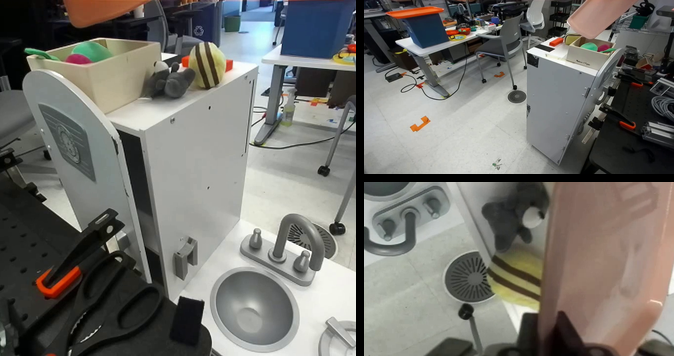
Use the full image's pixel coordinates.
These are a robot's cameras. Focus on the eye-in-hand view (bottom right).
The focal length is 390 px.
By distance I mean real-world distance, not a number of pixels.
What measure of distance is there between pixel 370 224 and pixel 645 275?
639 mm

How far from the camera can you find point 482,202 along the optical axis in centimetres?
37.4

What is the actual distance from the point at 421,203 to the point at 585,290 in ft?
1.94

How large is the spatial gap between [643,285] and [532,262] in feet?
0.52

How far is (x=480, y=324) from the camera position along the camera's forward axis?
59.91 inches

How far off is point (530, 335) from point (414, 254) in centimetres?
123.1

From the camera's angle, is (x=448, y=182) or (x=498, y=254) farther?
(x=498, y=254)

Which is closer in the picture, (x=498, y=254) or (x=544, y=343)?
(x=544, y=343)

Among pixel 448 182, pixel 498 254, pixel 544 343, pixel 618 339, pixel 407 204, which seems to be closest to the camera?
pixel 544 343

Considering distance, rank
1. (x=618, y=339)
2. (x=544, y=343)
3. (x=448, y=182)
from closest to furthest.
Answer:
(x=544, y=343), (x=618, y=339), (x=448, y=182)

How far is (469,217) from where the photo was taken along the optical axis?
381 millimetres

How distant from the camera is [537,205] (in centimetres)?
36.0

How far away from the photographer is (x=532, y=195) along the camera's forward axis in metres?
0.36

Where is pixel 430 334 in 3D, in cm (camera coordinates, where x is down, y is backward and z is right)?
(26.5, -152.4, -35.8)

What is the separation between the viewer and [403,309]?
1.44 meters

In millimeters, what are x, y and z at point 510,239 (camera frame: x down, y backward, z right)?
(-27, -371, -9)

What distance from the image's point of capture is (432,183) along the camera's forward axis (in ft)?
2.40

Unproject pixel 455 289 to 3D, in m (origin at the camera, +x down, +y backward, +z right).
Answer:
(0.073, -1.381, -0.229)

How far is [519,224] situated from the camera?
36.5 cm

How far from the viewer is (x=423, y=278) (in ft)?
4.52

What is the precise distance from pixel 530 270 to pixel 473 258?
970 millimetres

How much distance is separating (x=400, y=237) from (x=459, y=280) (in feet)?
2.04

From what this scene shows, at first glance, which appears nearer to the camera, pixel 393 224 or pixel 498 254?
pixel 498 254
